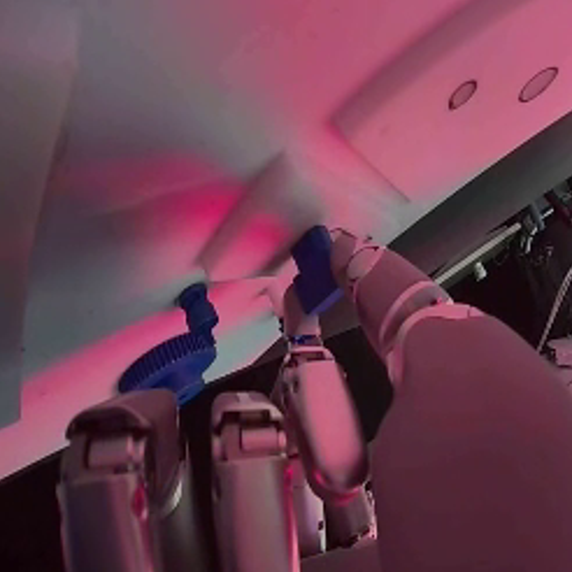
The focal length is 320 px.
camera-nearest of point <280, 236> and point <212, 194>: Point <212, 194>
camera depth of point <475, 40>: 72 millimeters
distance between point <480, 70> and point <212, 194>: 92 millimeters
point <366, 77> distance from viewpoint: 86 millimeters
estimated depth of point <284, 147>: 97 millimeters
